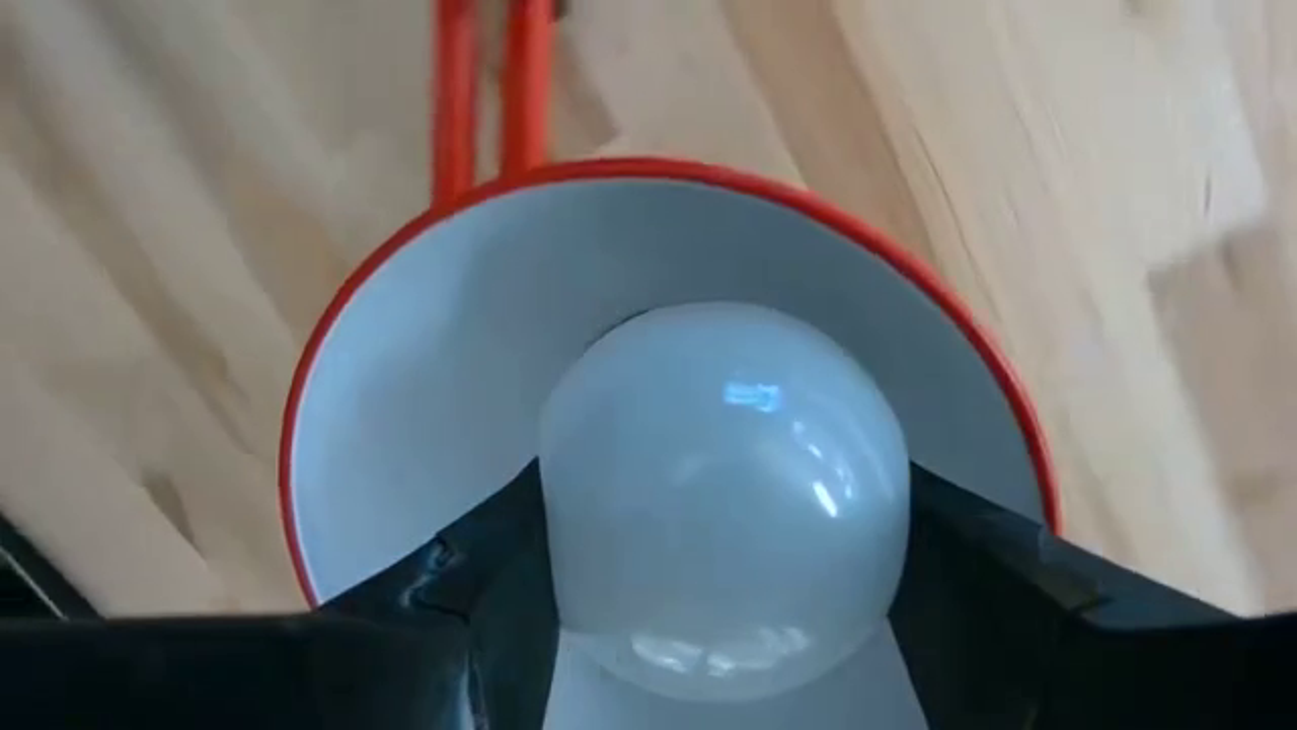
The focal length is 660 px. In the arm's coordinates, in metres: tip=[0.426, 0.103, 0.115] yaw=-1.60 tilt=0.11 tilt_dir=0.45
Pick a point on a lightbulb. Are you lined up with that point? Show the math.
Lightbulb: at (724, 487)
Going straight down, the gripper lands at: (724, 478)
Gap right in the image ~ -0.001 m
Gap up in the image ~ 0.009 m
Image right, in the arm's axes = (cos(yaw), sin(yaw)) = (cos(-1.60), sin(-1.60)) = (-0.029, -1.000)
Image up, in the arm's axes = (-sin(yaw), cos(yaw)) = (1.000, -0.029)
Move = gap right * image right + gap up * image up = -0.001 * (-0.029, -1.000) + 0.009 * (1.000, -0.029) = (0.009, 0.001) m
Goal = tip + move = (0.426, 0.103) + (0.009, 0.001) = (0.435, 0.104) m
Distance to move = sqrt(0.009**2 + 0.001**2) = 0.009 m
Lined up (within 0.02 m)? 0.009 < 0.02, so yes
